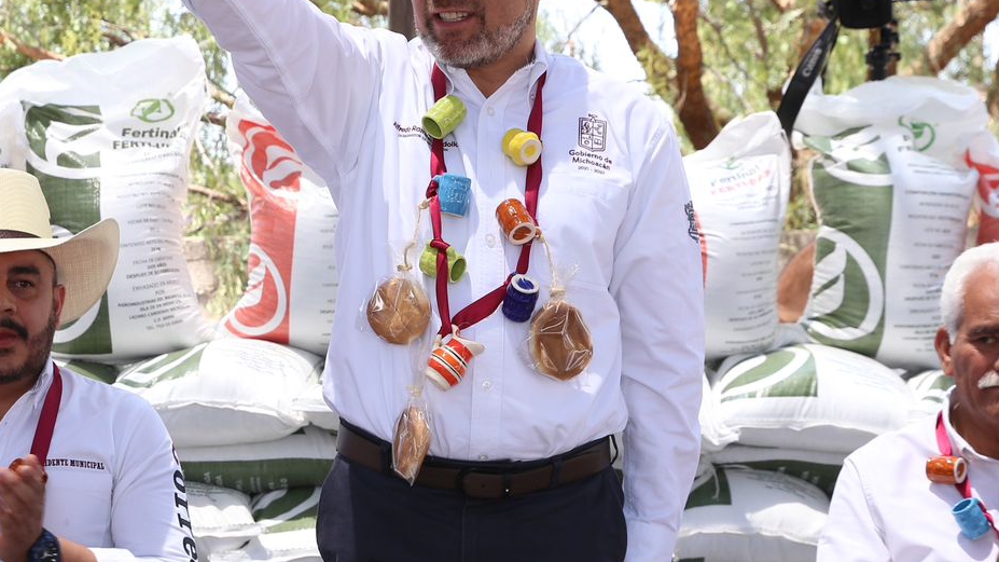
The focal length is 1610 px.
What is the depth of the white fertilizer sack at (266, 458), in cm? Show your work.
Endpoints: (184, 477), (335, 450)
Real size: about 32.7 cm
Apparent size = sqrt((335 - 184)^2 + (477 - 450)^2) = 153 px
Depth = focal length * real size / apparent size = 1610 * 32.7 / 153 = 344.1 cm
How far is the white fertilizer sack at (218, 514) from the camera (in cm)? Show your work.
Endpoints: (191, 482), (208, 556)
Real size: about 15.8 cm
Apparent size = sqrt((208 - 191)^2 + (556 - 482)^2) = 76 px
Depth = focal length * real size / apparent size = 1610 * 15.8 / 76 = 334.7 cm
